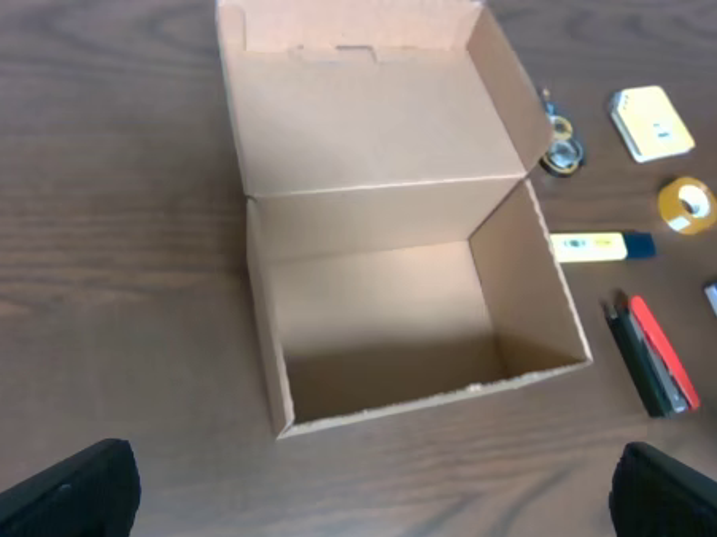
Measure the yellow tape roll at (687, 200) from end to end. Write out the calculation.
Actual size ~ 5.4 cm
Edge pixels: (676, 182), (701, 231)
Apparent size = sqrt((701 - 676)**2 + (231 - 182)**2) = 55 px
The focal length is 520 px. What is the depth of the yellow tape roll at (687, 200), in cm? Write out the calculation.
Distance from the camera = focal length * actual size / apparent size = 520 * 5.4 / 55 = 51.1 cm
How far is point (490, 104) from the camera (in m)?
0.38
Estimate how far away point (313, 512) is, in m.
0.34
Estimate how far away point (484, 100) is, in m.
0.38
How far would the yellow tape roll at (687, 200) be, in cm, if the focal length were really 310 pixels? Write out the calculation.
Distance from the camera = focal length * actual size / apparent size = 310 * 5.4 / 55 = 30.4 cm
